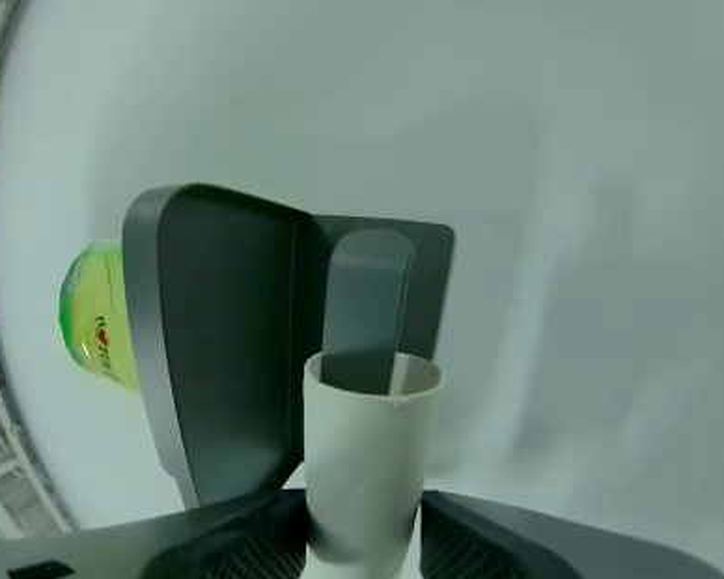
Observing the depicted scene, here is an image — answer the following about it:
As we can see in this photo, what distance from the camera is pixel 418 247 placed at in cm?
13.7

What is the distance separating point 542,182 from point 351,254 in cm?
10.3

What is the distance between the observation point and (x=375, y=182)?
0.456 ft

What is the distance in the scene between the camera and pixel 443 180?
129mm

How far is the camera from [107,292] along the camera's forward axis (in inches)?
3.66

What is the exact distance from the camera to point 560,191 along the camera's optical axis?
113 mm

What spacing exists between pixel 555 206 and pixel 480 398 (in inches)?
3.94

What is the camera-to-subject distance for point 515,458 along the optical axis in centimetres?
13.0

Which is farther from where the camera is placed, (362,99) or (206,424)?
(362,99)

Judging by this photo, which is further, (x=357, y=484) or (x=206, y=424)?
(x=206, y=424)

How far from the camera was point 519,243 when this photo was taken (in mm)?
122

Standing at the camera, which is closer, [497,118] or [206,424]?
[206,424]

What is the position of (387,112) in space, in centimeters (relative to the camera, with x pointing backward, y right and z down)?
(-13.3, 1.2, -8.6)

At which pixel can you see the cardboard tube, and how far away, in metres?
(368, 462), 0.063 metres

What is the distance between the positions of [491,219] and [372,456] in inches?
4.41

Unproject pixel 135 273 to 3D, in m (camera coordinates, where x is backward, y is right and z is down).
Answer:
(-0.072, -0.067, -0.008)

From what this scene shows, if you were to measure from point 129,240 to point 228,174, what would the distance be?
0.351 ft

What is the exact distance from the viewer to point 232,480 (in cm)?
10.7
